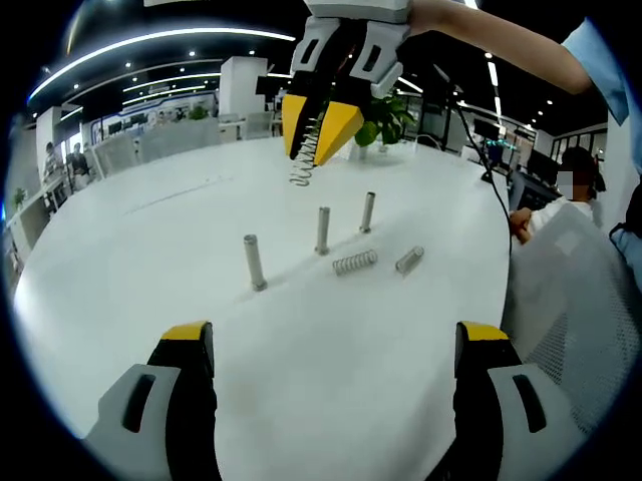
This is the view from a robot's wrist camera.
Q: Out of the point at <287, 235> and the point at <308, 206>, which is closer in?
(A) the point at <308, 206>
(B) the point at <287, 235>
A: B
Q: Out of the point at <262, 185> and the point at <260, 204>, which is closer in?
(A) the point at <262, 185>
(B) the point at <260, 204>
A: B
Q: Out of the point at <418, 366> and the point at <244, 312>, which is closer in?
(A) the point at <418, 366>
(B) the point at <244, 312>
A: A
Q: Tell me the distance between the camera and the point at <348, 190>.
(A) 161.2 cm
(B) 45.2 cm
(C) 85.4 cm
(D) 23.9 cm
A: B
Q: Give me the direct distance from the point at <348, 190> to the point at <308, 206>.
(A) 21.7 cm
(B) 12.4 cm
A: B
Q: I want to know how far the point at <244, 312> is from the point at <262, 185>.
(A) 191.3 cm
(B) 106.0 cm
(C) 58.8 cm
(D) 32.6 cm
A: D
